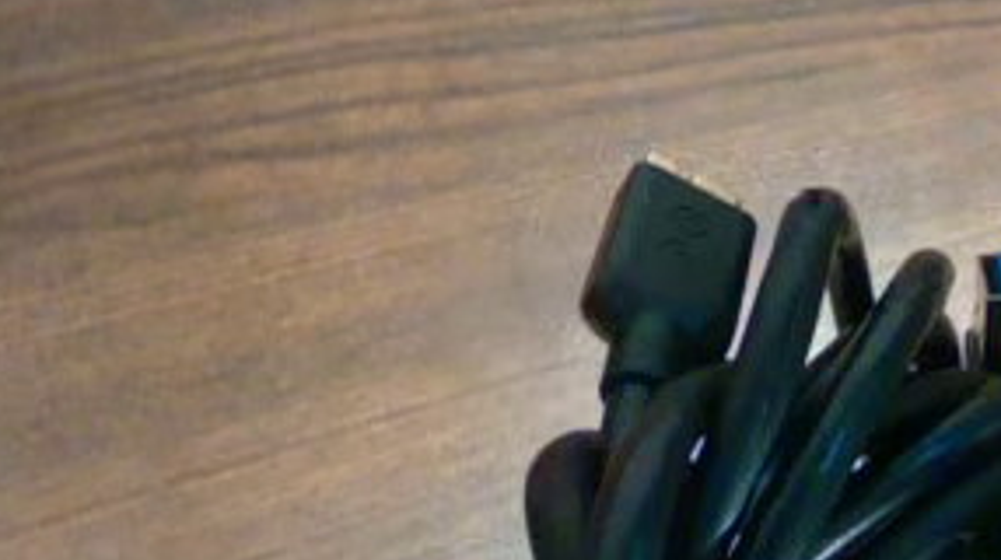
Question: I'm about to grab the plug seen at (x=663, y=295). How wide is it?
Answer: 1.5 cm

